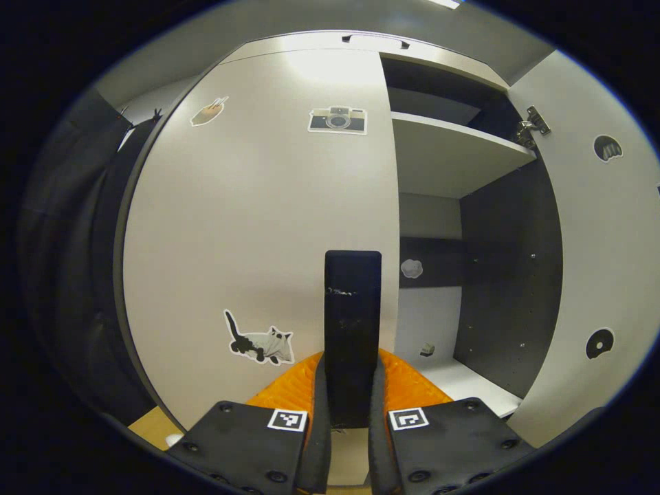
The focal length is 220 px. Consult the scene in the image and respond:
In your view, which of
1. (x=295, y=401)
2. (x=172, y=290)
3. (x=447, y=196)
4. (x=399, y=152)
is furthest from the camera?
(x=447, y=196)

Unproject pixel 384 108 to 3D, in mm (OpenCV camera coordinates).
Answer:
(49, -151, 165)

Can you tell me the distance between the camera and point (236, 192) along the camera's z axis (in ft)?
0.507

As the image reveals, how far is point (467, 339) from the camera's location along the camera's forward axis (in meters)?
0.391

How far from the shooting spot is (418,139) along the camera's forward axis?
243 millimetres

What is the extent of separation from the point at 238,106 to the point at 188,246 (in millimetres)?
166

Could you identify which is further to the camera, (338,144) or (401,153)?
(401,153)

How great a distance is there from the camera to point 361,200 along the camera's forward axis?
5.99 inches

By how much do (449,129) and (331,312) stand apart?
0.885 feet

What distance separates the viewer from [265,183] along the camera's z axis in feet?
0.509

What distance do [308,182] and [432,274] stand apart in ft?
1.401

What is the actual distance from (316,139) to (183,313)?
19.4cm

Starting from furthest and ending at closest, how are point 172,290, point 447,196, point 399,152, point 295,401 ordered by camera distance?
point 447,196 → point 399,152 → point 172,290 → point 295,401

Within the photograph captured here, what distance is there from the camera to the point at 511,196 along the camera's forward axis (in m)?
0.271

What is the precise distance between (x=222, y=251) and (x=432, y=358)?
54.5 cm

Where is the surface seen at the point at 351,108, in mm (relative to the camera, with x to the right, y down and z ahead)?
(17, -146, 165)

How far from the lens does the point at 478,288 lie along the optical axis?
385mm

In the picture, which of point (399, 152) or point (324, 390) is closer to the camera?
point (324, 390)

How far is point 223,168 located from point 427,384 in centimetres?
22.0

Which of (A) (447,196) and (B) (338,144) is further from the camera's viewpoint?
(A) (447,196)

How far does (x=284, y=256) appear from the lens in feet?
0.486

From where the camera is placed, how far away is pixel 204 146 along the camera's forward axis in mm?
161

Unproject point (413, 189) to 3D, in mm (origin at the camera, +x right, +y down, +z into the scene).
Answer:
(178, -143, 434)
